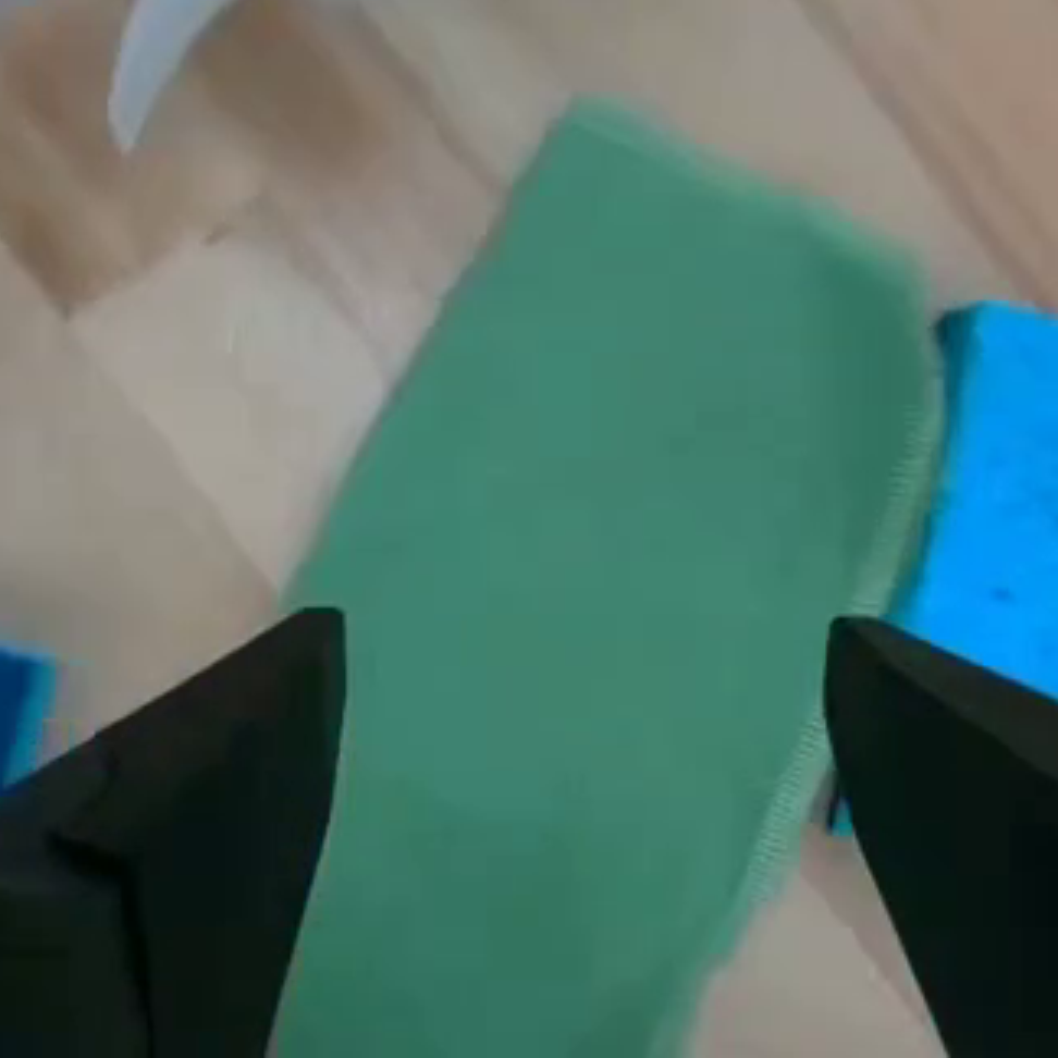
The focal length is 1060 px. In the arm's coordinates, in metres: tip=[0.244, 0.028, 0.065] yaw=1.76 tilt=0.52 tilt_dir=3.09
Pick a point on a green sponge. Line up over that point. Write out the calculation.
Green sponge: pixel (602, 573)
Where the gripper would land: (481, 646)
Error right in the picture ≈ 0.023 m
Error up in the picture ≈ 0.014 m
Picture right, in the arm's axes = (cos(yaw), sin(yaw)) = (cos(1.76), sin(1.76)) = (-0.188, 0.982)
Picture up, in the arm's axes = (-sin(yaw), cos(yaw)) = (-0.982, -0.188)
Move = error right × picture right + error up × picture up = 0.023 × (-0.188, 0.982) + 0.014 × (-0.982, -0.188) = (-0.018, 0.020) m
Goal = tip + move = (0.244, 0.028) + (-0.018, 0.020) = (0.226, 0.048) m
Distance to move = √((-0.018)² + 0.020²) = 0.027 m
Lined up already (within 0.02 m)? 0.027 ≥ 0.02, so no
